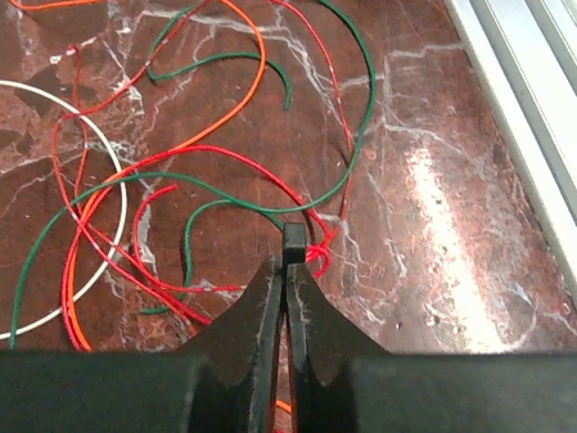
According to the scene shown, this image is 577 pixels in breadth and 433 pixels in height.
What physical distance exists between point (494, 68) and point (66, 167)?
0.713 ft

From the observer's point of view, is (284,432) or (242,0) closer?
(284,432)

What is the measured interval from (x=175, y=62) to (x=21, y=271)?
128mm

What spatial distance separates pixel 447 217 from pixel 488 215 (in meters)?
0.02

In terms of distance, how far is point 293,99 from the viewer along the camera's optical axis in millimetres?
250

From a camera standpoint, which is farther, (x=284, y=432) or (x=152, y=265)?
(x=152, y=265)

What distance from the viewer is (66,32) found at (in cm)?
27.3

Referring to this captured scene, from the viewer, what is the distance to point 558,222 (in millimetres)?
218

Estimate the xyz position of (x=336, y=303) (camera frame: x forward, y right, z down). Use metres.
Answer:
(0.207, 0.019, 0.036)

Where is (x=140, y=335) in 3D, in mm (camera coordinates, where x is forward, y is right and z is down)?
(204, -60, 48)

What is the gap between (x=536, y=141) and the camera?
0.24 metres

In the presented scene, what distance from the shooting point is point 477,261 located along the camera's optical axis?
21.3 cm

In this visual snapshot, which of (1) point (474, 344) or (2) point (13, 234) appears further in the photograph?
(2) point (13, 234)

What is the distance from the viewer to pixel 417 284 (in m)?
0.21

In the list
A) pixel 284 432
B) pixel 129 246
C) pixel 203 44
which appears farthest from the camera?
pixel 203 44

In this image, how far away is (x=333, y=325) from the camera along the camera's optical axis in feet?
0.31

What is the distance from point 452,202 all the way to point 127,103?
0.17 meters

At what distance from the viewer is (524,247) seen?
0.21 meters

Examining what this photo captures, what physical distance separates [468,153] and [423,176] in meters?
0.03

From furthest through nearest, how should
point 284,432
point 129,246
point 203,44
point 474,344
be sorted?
point 203,44 → point 129,246 → point 474,344 → point 284,432

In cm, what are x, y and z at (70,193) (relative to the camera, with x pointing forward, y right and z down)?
(23.1, -10.1, -1.1)

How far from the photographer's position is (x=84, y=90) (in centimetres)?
25.6

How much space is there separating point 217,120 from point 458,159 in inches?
4.57
